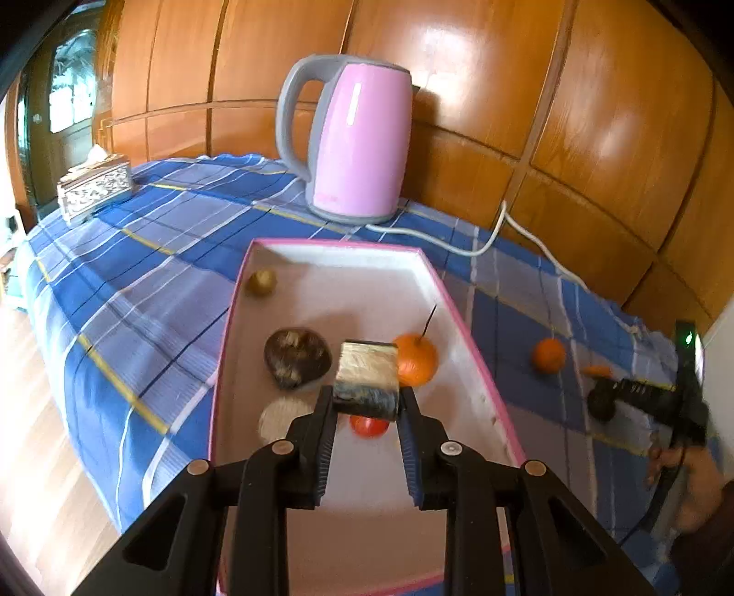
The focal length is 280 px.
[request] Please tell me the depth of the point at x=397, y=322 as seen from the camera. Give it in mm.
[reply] 262 mm.
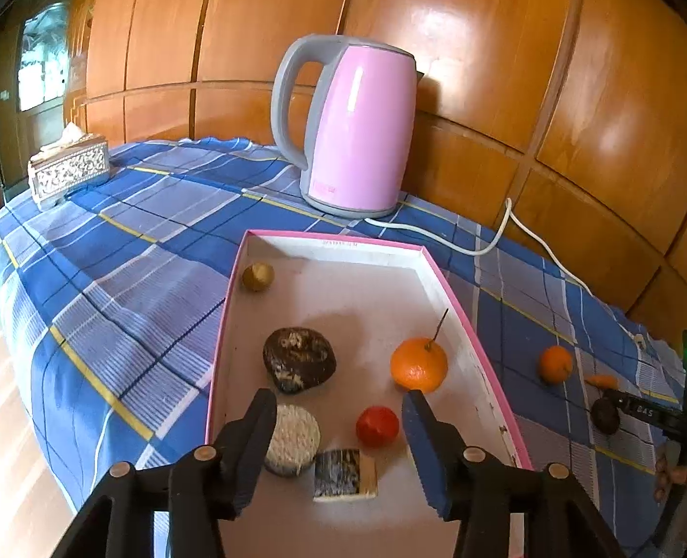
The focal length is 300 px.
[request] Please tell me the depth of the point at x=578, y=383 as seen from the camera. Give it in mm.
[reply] 255 mm.
